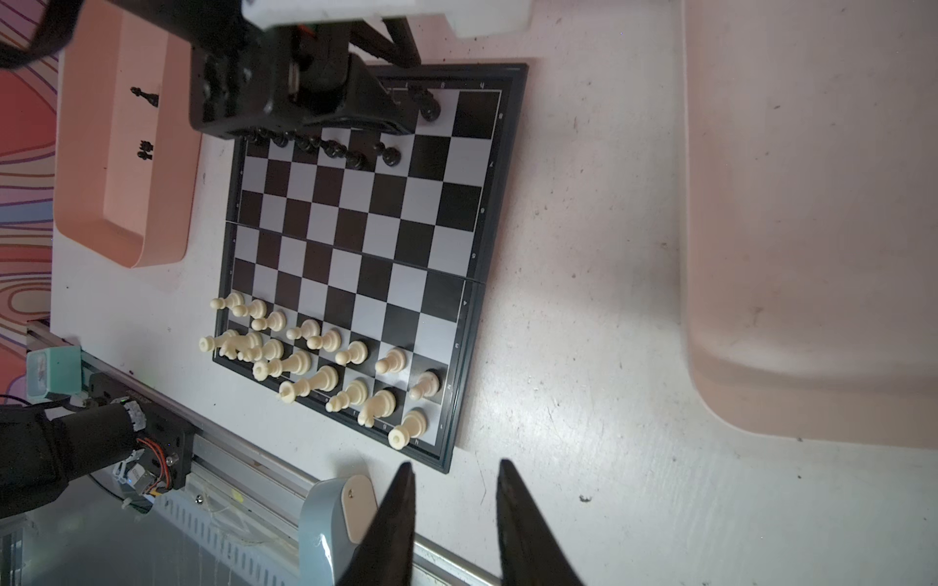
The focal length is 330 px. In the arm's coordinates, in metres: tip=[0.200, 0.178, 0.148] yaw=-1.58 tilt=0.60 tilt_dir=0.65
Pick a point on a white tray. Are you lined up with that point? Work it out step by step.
White tray: at (812, 254)
Where the gripper would land if it went straight down: (528, 370)
Offset right in the picture ≈ 0.141 m
Offset up in the picture ≈ 0.066 m
Picture right, in the arm's axes = (cos(yaw), sin(yaw)) = (cos(-1.58), sin(-1.58)) = (-0.009, -1.000)
Picture up, in the arm's axes = (-sin(yaw), cos(yaw)) = (1.000, -0.009)
Move = offset right * picture right + offset up * picture up = 0.141 * (-0.009, -1.000) + 0.066 * (1.000, -0.009) = (0.065, -0.142) m
Target = tip + move = (0.200, 0.178) + (0.065, -0.142) = (0.265, 0.036) m
Length of the move = sqrt(0.065^2 + (-0.142)^2) = 0.156 m
Lined up (within 0.02 m)? 0.156 >= 0.02, so no
